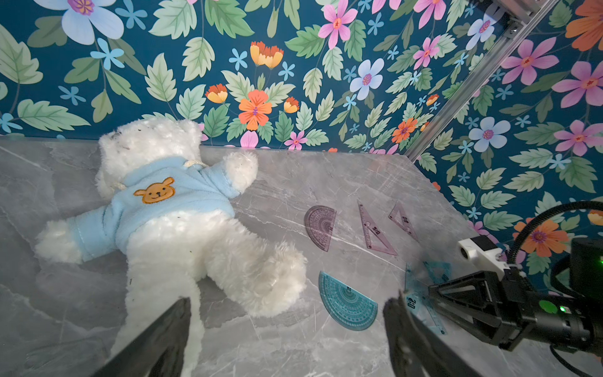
Given that the plush toy at (166, 219) won't move, must the purple ruler at (369, 226) go left or right to reach it? -> left
Destination is the purple ruler at (369, 226). Moving the plush toy at (166, 219) there: closer to the camera or farther from the camera? -> farther
